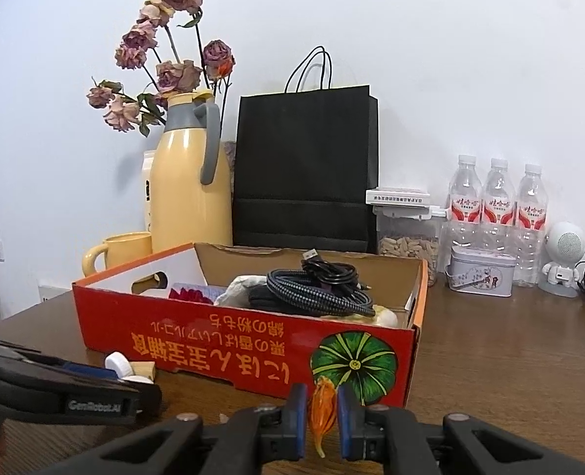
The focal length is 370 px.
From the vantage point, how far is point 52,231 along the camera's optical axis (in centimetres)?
109.9

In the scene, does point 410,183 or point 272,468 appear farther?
point 410,183

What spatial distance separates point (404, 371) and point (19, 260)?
1.587 metres

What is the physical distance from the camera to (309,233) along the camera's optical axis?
0.638m

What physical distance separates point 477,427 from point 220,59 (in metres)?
0.645

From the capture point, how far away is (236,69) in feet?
2.529

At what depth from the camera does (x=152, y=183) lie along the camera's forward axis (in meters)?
0.577

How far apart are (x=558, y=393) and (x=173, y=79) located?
70.3 cm

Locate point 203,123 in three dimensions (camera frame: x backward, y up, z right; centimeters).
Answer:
(-56.7, 18.9, -14.5)

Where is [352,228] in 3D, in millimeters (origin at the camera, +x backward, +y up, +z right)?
(-605, 16, 100)

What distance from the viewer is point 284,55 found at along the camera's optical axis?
0.727m

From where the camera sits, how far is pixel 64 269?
109.9 cm

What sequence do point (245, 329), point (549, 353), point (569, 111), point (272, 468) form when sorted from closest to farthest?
point (272, 468), point (245, 329), point (549, 353), point (569, 111)

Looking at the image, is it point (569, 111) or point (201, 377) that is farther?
point (569, 111)

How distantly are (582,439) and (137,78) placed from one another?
1116mm

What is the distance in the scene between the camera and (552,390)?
0.240 metres

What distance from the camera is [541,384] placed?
0.252 m

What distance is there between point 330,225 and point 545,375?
0.422 m

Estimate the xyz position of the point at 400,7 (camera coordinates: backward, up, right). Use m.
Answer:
(-0.624, 0.490, 0.203)

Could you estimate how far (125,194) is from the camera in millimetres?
937

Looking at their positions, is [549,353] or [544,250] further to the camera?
[544,250]

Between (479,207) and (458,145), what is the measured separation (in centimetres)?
13.1

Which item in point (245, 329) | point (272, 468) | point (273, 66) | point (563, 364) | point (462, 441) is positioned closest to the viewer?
point (462, 441)
